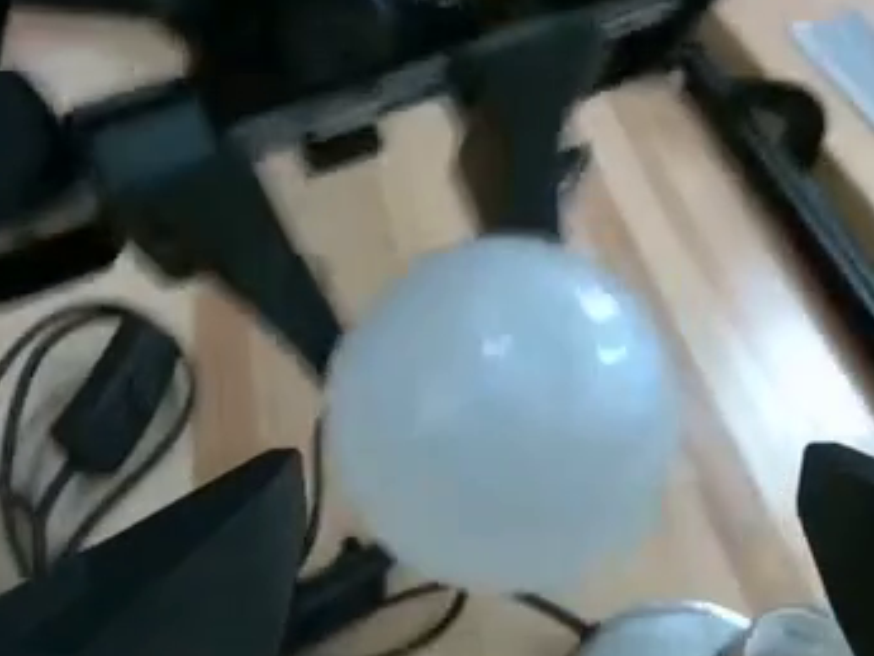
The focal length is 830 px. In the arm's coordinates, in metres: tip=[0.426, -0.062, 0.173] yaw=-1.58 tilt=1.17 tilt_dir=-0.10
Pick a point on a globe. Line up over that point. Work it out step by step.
Globe: at (500, 406)
Going straight down, the gripper lands: below the picture
Gap right in the picture ≈ -0.008 m
Gap up in the picture ≈ 0.018 m
Picture right, in the arm's axes = (cos(yaw), sin(yaw)) = (cos(-1.58), sin(-1.58)) = (-0.009, -1.000)
Picture up, in the arm's axes = (-sin(yaw), cos(yaw)) = (1.000, -0.009)
Move = gap right × picture right + gap up × picture up = -0.008 × (-0.009, -1.000) + 0.018 × (1.000, -0.009) = (0.018, 0.008) m
Target = tip + move = (0.426, -0.062) + (0.018, 0.008) = (0.444, -0.054) m
Distance to move = √(0.018² + 0.008²) = 0.01970 m
Lined up before the move (within 0.02 m)? 0.01970 < 0.02, so yes
